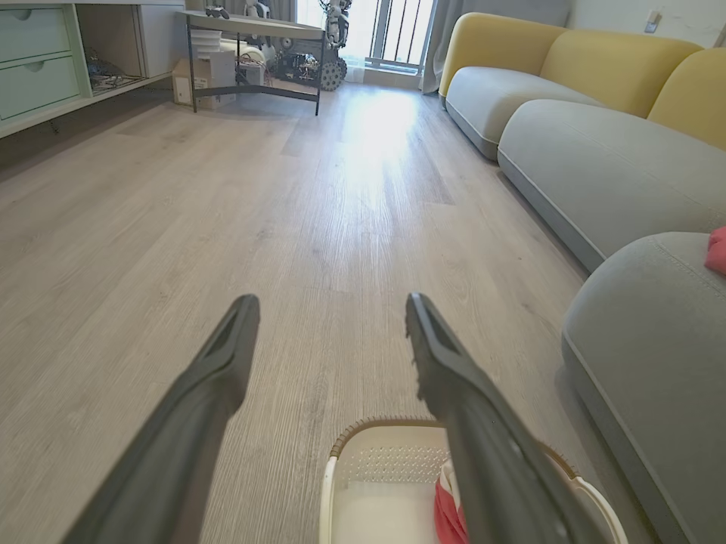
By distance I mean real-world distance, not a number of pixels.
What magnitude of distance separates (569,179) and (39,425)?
1417 millimetres

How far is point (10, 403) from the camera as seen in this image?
554 millimetres

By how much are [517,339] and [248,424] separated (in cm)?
60.0

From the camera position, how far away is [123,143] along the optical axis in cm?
149.3

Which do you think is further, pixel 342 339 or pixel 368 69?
pixel 368 69

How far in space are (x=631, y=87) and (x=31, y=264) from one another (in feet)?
7.85

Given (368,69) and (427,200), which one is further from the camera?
(368,69)

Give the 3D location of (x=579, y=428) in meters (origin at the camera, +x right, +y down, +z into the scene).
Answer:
(0.388, 0.280, 0.682)

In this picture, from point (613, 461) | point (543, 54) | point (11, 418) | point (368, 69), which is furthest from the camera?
point (368, 69)

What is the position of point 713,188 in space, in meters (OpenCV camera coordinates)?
(0.765, -0.182, 0.810)

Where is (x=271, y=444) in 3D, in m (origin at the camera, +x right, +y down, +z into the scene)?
(-0.143, 0.268, 0.571)

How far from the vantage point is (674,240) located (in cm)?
56.9

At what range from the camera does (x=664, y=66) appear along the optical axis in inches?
63.19

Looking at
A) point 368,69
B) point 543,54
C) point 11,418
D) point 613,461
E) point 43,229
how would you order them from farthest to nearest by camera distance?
point 368,69 > point 543,54 > point 43,229 > point 613,461 > point 11,418

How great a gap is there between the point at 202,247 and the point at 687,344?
39.09 inches

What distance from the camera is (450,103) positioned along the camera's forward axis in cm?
259.0

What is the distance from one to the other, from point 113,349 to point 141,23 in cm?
172.1

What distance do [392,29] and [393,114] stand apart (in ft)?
5.10

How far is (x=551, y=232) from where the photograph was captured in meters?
1.34

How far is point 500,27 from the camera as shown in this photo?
2522 millimetres

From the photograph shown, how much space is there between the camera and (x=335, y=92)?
3000mm

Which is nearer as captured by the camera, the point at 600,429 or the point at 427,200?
the point at 600,429

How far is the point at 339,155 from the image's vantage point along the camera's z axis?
1718 millimetres
